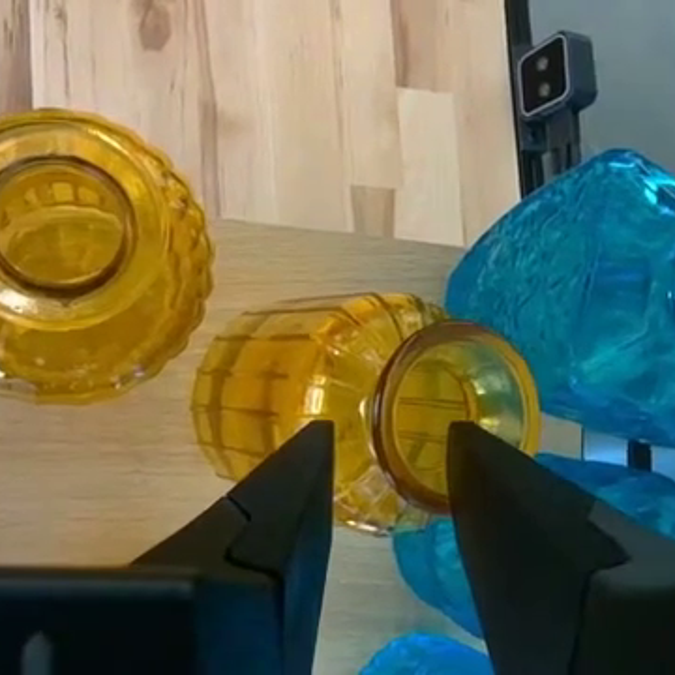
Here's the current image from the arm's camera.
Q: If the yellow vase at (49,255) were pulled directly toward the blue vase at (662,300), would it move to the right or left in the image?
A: right
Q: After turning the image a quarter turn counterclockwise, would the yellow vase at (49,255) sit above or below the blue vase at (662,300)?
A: below
